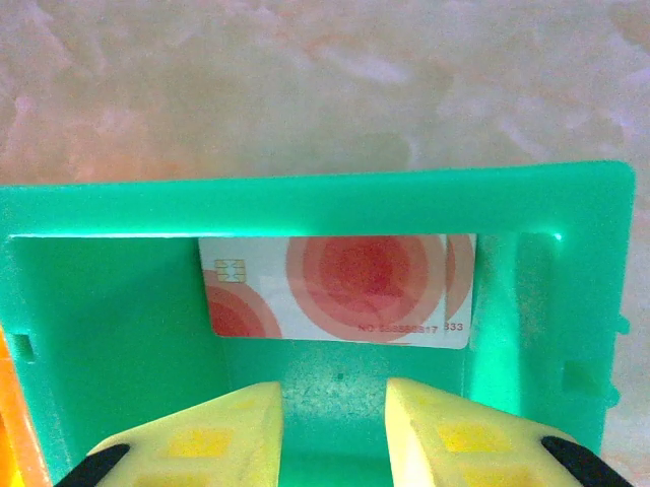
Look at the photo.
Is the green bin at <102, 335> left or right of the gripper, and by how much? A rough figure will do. For the green bin at <102, 335>: 6cm to the left.
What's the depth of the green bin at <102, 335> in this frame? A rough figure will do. 11cm.
